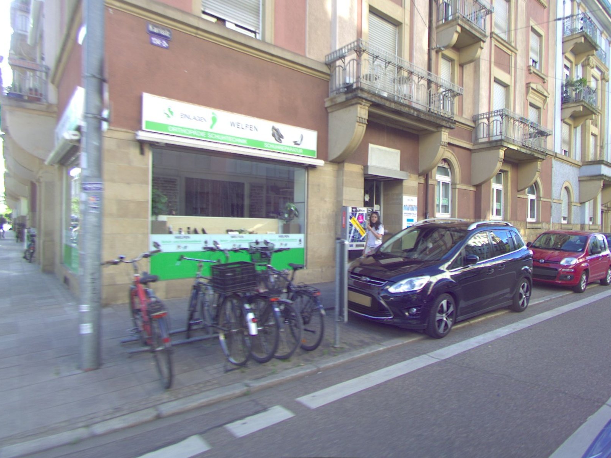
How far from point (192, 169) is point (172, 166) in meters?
0.59

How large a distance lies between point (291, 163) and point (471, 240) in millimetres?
4150

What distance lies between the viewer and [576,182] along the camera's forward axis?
20126 millimetres

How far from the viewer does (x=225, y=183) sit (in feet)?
40.3

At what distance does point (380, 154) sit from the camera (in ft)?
32.9

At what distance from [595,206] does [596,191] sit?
2.57 meters

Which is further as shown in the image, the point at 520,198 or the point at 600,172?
the point at 600,172

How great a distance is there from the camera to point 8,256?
14.2 metres

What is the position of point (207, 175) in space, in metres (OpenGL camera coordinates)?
(-3.00, 1.58, -11.74)

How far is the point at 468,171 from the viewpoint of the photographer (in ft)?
43.6

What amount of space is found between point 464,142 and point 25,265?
14.4 metres

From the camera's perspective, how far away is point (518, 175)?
1516 centimetres

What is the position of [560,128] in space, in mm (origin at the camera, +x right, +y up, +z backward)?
(12796, 4842, -18400)

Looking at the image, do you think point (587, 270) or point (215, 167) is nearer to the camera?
point (587, 270)

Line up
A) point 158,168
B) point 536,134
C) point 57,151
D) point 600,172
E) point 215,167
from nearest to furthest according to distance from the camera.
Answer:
1. point 57,151
2. point 158,168
3. point 215,167
4. point 536,134
5. point 600,172

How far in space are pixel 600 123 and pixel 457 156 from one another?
1597 centimetres

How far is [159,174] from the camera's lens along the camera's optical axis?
35.6 feet

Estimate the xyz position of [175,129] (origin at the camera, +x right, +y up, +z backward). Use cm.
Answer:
(-232, 172, -689)

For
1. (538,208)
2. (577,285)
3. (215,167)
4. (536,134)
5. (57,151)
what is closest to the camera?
(57,151)

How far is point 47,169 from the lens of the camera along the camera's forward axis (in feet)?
34.6

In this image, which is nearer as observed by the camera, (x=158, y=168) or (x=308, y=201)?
(x=308, y=201)

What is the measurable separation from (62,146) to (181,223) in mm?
2583

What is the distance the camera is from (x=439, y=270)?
5.34 metres
